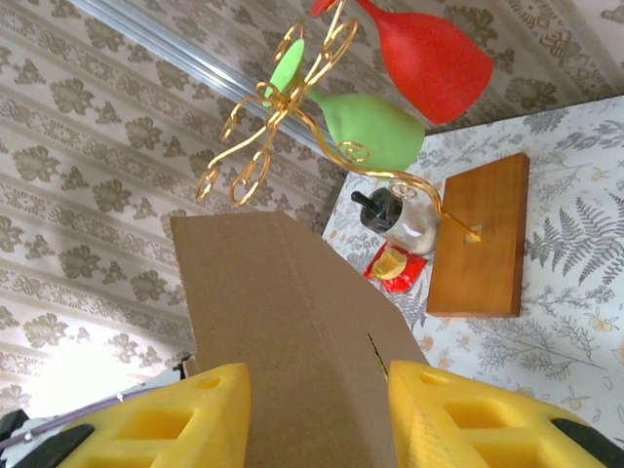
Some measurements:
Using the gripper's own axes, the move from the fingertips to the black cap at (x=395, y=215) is 11.3 cm right, 12.8 cm down and 41.4 cm forward.
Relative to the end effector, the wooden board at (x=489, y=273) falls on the right.
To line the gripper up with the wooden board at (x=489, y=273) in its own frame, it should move 21.0 cm right and 16.2 cm down.
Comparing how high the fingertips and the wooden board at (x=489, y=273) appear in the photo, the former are lower.
